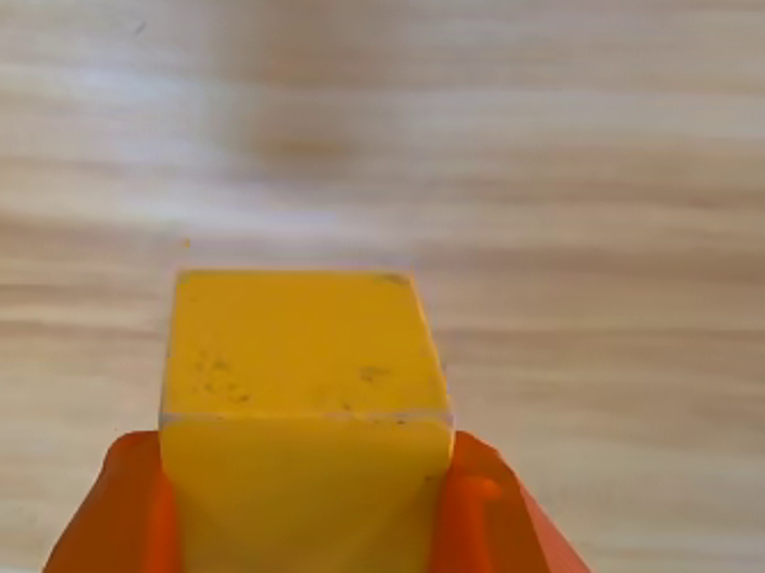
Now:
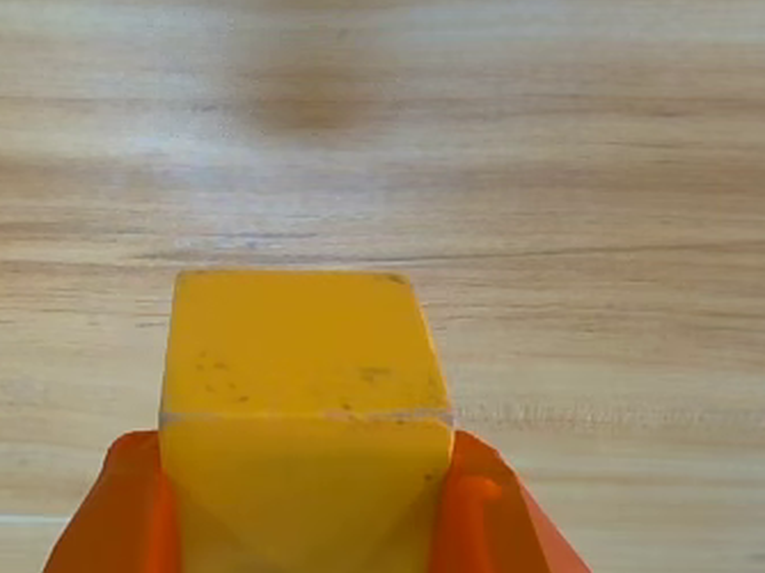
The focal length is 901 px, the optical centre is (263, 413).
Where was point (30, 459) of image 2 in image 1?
[34, 515]
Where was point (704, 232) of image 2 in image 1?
[730, 319]
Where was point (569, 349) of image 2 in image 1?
[587, 427]
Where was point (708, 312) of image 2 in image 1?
[729, 396]
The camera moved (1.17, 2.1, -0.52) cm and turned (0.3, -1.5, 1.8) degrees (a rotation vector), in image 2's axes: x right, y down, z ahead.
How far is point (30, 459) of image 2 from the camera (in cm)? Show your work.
In image 1: (34, 515)
Lens distortion: small
Corrected for the turn = (34, 515) rotated by (-0.3, 1.5, -1.8) degrees = (62, 526)
Parallax in y = 526 - 459 = 67 px
Pixels from centre = 526 - 413 = 113 px
Depth = (focal length · move down - pixels from centre · move ahead) / parallax = (901 · 2.1 - 113 · (-0.52)) / 67 = (1892.1 - (-58.76)) / 67 = 1950.86 / 67 = 29.1 cm
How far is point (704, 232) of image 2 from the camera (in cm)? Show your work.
In image 1: (730, 319)
Lens distortion: small
Corrected for the turn = (730, 319) rotated by (-0.3, 1.5, -1.8) degrees = (757, 307)
Parallax in y = 307 - 232 = 75 px
Pixels from centre = 307 - 413 = -106 px
Depth = (focal length · move down - pixels from centre · move ahead) / parallax = (901 · 2.1 - (-106) · (-0.52)) / 75 = (1892.1 - 55.12) / 75 = 1836.98 / 75 = 24.5 cm
